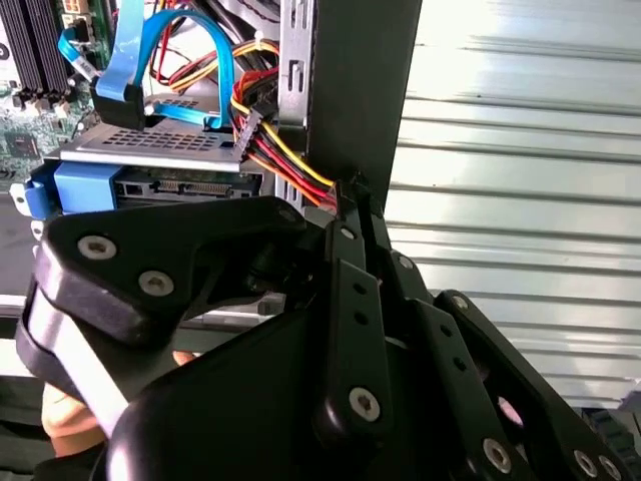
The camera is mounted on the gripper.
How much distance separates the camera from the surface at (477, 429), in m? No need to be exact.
0.07 m
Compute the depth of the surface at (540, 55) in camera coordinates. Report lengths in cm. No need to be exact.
30 cm
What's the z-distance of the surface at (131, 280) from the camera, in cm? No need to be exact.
7 cm
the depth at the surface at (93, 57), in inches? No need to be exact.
11 in
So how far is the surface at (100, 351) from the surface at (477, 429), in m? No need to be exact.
0.07 m
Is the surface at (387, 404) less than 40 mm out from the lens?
no
